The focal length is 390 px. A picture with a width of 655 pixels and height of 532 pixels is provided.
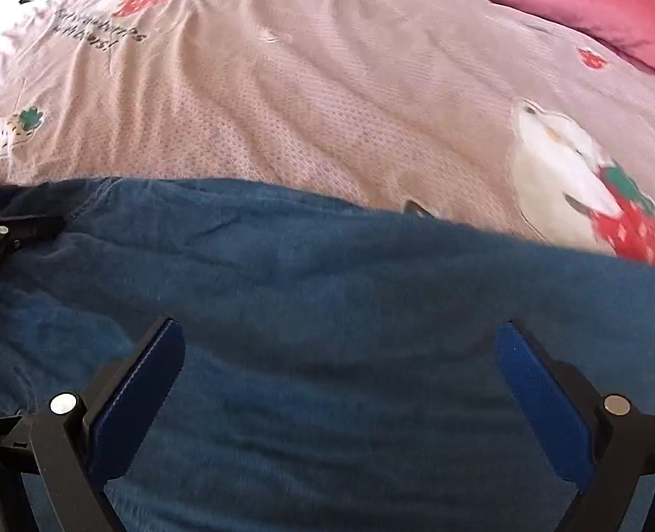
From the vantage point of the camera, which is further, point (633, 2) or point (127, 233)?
point (633, 2)

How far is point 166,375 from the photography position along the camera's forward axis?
0.310 feet

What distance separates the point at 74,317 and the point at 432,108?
263 mm

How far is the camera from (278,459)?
0.14 metres

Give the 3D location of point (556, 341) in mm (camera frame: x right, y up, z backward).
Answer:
(111, -40, -164)

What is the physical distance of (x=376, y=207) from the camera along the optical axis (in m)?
0.21

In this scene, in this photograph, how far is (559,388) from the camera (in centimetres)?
7.2

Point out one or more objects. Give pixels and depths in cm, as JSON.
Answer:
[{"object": "pale pink sheet", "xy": [318, 66], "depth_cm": 28.1}, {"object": "blue denim pants", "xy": [344, 336], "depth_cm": 16.8}]

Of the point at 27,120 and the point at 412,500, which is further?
the point at 27,120

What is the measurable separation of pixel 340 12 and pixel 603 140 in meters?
0.28

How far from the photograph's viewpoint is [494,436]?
0.15 metres

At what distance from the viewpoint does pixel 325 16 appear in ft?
1.06

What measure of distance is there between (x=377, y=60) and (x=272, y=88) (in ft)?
0.30

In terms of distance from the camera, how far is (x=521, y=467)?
13.8cm

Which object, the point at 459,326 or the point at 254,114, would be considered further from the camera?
the point at 254,114

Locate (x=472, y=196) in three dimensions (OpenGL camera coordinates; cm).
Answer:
(8.7, 4.0, -21.6)

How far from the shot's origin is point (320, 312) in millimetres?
173

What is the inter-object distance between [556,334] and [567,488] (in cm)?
7.9
